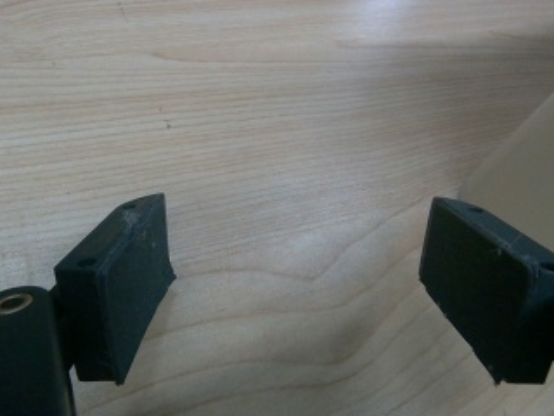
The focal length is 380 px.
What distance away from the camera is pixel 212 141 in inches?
5.48

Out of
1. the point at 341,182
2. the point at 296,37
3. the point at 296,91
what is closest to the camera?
the point at 341,182

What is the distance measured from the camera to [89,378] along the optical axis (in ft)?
0.220

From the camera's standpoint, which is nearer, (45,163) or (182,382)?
(182,382)

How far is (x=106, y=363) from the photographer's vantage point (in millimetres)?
66

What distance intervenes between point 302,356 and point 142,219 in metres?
0.059

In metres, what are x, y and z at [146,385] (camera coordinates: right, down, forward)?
(-0.033, 0.045, 0.093)

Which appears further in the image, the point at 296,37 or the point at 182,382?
the point at 296,37

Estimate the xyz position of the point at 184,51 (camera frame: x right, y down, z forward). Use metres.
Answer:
(-0.041, -0.068, 0.162)

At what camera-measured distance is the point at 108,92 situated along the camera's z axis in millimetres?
140

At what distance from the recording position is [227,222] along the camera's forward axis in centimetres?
12.3

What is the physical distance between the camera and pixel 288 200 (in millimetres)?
134

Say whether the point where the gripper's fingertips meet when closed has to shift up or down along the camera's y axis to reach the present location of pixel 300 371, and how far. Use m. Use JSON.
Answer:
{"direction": "down", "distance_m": 0.038}

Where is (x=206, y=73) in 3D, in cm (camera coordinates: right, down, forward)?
(-3.0, -5.7, 15.8)

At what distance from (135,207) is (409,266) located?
0.093m

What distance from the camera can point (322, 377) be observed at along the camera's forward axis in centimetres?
10.4

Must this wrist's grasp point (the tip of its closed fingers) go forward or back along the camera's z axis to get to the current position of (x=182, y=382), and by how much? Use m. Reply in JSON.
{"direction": "back", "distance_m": 0.019}

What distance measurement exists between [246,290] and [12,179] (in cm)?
8.0

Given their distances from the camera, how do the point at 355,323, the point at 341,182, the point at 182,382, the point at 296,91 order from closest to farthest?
the point at 182,382, the point at 355,323, the point at 341,182, the point at 296,91

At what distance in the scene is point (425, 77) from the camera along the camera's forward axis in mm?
195

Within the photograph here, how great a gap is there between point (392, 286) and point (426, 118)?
0.298ft

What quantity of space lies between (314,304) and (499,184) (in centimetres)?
7.3

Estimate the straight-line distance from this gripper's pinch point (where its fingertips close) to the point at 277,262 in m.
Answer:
0.012

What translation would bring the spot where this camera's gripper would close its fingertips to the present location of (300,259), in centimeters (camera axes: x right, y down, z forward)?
(0.3, 0.9, 0.8)

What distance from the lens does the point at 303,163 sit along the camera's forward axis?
0.144m

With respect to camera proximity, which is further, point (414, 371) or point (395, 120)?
point (395, 120)

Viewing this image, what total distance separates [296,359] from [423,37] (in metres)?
0.194
